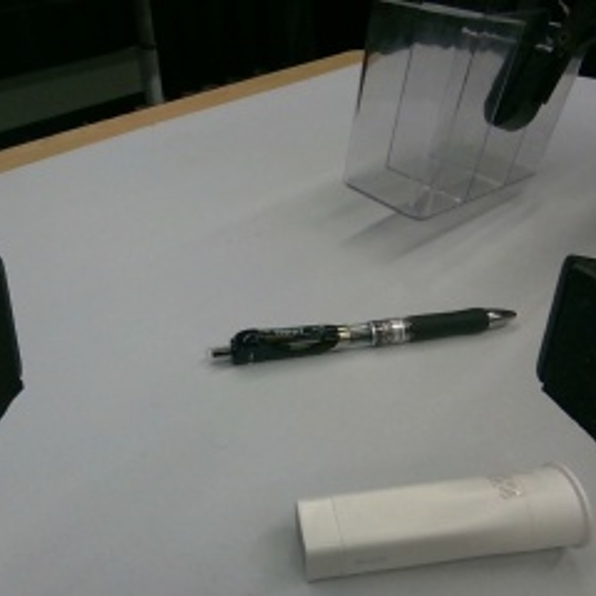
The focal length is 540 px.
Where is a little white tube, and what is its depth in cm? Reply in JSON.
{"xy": [438, 522], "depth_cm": 16.5}
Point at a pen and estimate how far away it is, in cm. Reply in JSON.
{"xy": [259, 343], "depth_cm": 24.7}
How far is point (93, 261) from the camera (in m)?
0.33
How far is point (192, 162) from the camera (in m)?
0.43
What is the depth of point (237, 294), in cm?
29.6
